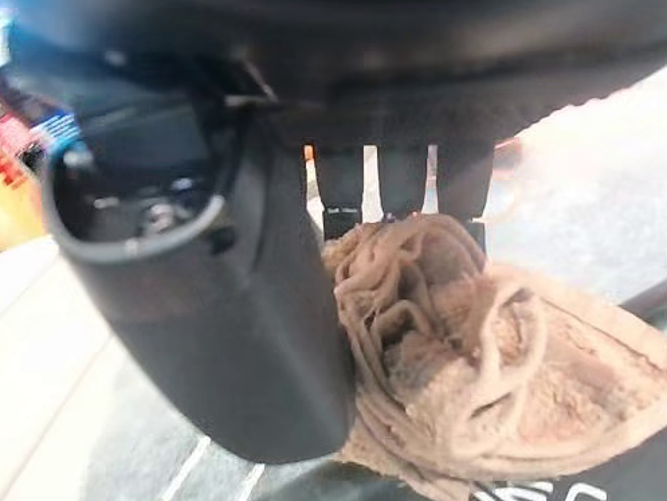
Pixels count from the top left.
- Which is further into the scene, the spot at column 448, row 494 or the spot at column 146, row 134?
- The spot at column 448, row 494.
- Which is closer to the camera if you compare the spot at column 600, row 331 and the spot at column 270, row 2?
- The spot at column 270, row 2.
- Estimate how far from the lens the spot at column 514, row 453 is. Answer in metres.
- 0.089 m.
- What's the camera depth reading for the spot at column 415, row 461? Answer in metres.
- 0.098 m.
- How far off is the spot at column 505, row 437 from whoever took this picture? Answer in metres.
- 0.087 m.
- How far apart are the spot at column 146, row 134 and the spot at column 514, row 453 in real space, point to point? Answer in metres.
- 0.097 m.
